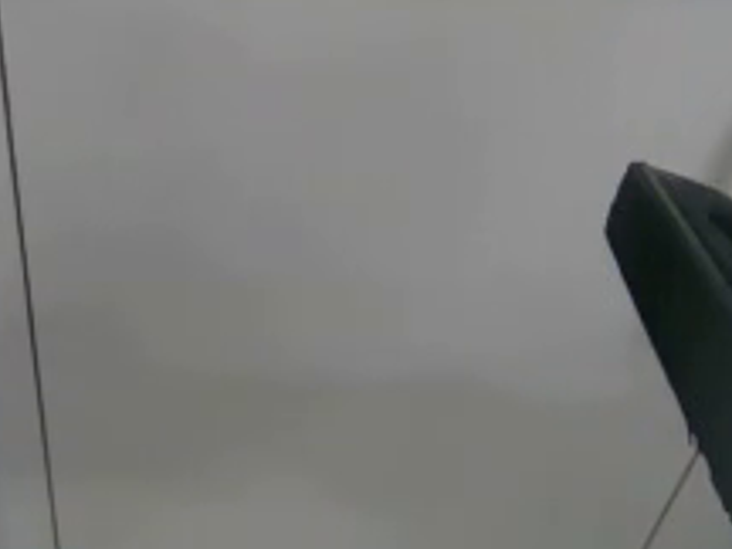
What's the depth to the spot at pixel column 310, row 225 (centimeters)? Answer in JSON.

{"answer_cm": 53.3}

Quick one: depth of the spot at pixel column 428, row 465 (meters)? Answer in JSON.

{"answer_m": 0.679}

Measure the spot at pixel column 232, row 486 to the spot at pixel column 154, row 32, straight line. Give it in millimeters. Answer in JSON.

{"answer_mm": 325}

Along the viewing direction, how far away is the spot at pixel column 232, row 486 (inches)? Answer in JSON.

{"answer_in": 26.7}

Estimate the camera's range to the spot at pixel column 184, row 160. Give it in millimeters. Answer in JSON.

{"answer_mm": 499}

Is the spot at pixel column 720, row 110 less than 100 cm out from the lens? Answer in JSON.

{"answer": true}

